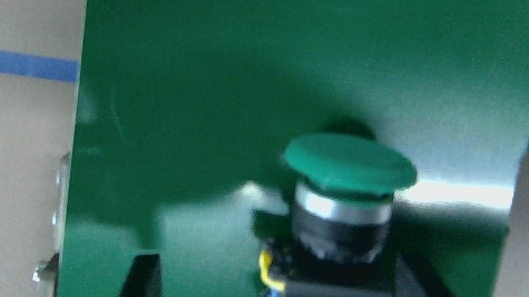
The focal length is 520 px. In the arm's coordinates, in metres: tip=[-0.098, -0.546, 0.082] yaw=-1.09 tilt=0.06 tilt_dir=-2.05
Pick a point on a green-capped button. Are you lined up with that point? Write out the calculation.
Green-capped button: pixel (342, 162)
Where the gripper would land: (282, 271)
Error right in the picture ≈ 0.018 m
Error up in the picture ≈ 0.036 m
Picture right, in the arm's axes = (cos(yaw), sin(yaw)) = (cos(-1.09), sin(-1.09)) = (0.462, -0.887)
Picture up, in the arm's axes = (-sin(yaw), cos(yaw)) = (0.887, 0.462)
Move = error right * picture right + error up * picture up = 0.018 * (0.462, -0.887) + 0.036 * (0.887, 0.462) = (0.040, 0.001) m
New position = tip + move = (-0.098, -0.546) + (0.040, 0.001) = (-0.058, -0.545) m
Distance to move = sqrt(0.040^2 + 0.001^2) = 0.040 m
Lined up (within 0.02 m)? 0.040 >= 0.02, so no
